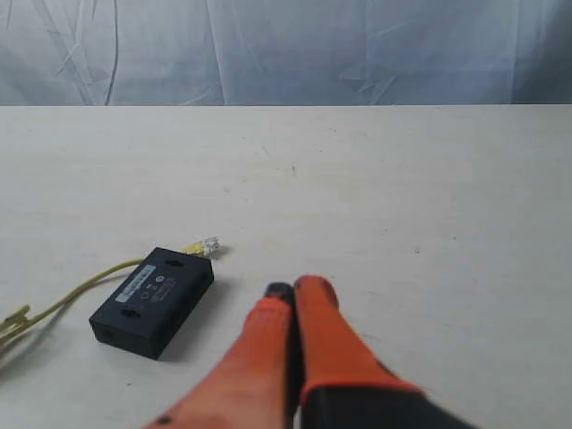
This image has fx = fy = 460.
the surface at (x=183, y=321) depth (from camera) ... 36.1 cm.
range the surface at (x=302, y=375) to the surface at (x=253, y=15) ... 73.0 cm.
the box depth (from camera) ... 34.8 cm.
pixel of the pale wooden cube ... Pale wooden cube not visible.
